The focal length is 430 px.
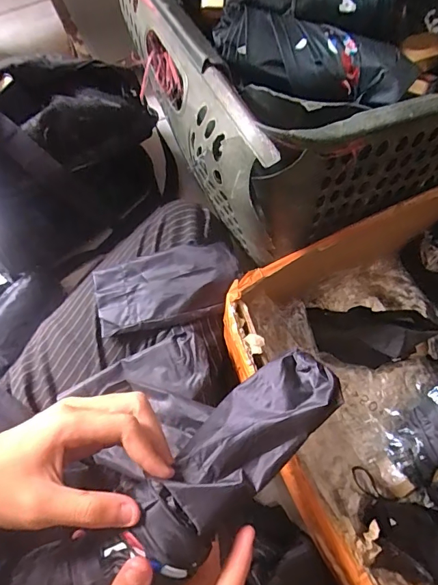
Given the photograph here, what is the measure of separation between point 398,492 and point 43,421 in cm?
40.2

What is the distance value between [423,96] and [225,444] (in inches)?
11.50

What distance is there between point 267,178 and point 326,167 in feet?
0.172

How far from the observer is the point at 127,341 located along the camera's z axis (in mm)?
466

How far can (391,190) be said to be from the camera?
43.8 centimetres

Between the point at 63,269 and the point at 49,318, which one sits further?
the point at 63,269

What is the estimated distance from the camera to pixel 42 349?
475 millimetres

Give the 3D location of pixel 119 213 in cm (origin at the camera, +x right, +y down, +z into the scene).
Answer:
(-14.5, -11.6, 63.1)

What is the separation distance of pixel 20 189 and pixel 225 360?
0.305 meters

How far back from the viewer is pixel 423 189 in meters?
0.454

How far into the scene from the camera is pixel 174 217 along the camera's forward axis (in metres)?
0.519

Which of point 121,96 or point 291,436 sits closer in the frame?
point 291,436

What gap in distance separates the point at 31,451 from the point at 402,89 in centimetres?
35.9

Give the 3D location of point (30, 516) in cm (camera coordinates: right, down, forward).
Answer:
(-10.7, 12.8, 25.0)

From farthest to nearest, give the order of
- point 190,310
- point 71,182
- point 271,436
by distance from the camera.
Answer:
point 71,182, point 190,310, point 271,436

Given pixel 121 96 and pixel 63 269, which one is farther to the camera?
pixel 63 269

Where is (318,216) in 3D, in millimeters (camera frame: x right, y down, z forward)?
(101, -77, 434)

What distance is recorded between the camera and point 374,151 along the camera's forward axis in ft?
1.196

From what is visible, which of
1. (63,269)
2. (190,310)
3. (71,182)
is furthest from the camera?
(63,269)

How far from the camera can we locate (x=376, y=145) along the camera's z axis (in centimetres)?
35.5

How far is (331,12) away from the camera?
12.97 inches

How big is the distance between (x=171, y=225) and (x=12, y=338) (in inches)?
8.80

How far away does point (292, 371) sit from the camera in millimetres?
354
